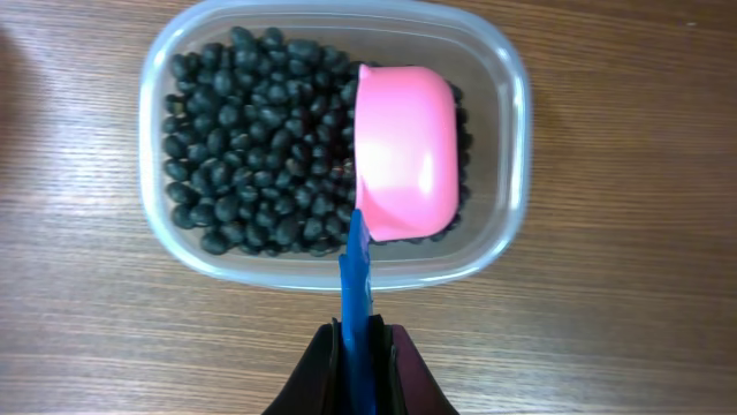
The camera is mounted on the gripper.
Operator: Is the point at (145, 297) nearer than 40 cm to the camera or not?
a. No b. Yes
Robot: b
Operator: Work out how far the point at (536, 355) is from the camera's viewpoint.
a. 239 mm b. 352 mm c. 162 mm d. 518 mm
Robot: a
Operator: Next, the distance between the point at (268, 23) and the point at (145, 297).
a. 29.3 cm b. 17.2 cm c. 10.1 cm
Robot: b
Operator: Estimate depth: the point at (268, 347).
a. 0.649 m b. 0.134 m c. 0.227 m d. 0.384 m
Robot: c
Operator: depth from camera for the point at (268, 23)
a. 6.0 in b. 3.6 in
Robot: a
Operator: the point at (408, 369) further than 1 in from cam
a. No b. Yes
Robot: b
